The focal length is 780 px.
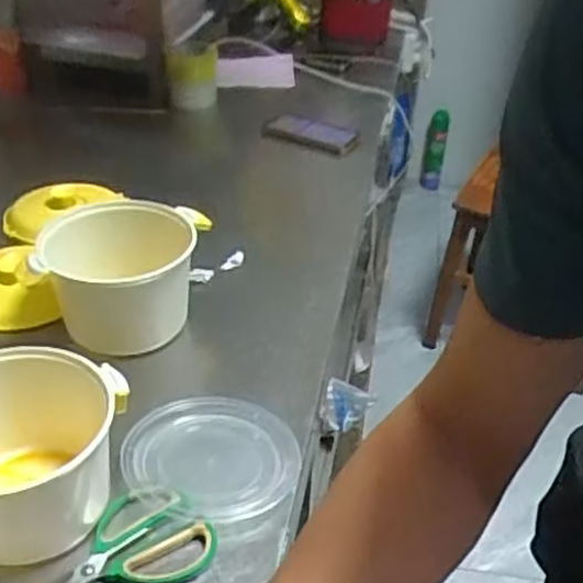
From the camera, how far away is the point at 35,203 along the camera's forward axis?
1.144 metres

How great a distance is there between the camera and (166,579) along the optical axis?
2.143 feet

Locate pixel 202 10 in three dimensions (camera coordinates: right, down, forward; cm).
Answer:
(-18.4, -58.1, 166.2)

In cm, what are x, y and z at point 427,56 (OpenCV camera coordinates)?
(37.1, -63.8, 216.9)

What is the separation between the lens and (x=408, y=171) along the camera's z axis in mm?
2714

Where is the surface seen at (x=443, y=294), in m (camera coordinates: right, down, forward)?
(0.420, 0.010, 2.169)

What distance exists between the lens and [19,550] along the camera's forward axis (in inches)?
25.89

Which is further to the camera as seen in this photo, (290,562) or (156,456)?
(156,456)

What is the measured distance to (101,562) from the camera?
65.4cm

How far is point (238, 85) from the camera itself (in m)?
1.649

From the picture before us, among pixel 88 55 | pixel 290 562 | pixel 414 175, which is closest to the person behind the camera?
pixel 290 562

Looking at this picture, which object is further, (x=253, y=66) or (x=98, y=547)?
(x=253, y=66)

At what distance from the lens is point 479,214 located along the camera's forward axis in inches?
77.81

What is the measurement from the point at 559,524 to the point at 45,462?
47.2 centimetres

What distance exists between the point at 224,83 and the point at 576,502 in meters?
1.207

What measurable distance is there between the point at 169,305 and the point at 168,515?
0.260 meters

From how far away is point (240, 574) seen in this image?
0.650m

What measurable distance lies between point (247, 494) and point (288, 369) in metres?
0.205

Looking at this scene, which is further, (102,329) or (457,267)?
(457,267)

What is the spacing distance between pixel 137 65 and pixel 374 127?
51.3 centimetres

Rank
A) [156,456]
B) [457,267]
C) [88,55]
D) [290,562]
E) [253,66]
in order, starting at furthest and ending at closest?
1. [457,267]
2. [253,66]
3. [88,55]
4. [156,456]
5. [290,562]

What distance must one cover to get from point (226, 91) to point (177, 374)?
0.838 metres

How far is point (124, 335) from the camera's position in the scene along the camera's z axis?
88.1 cm
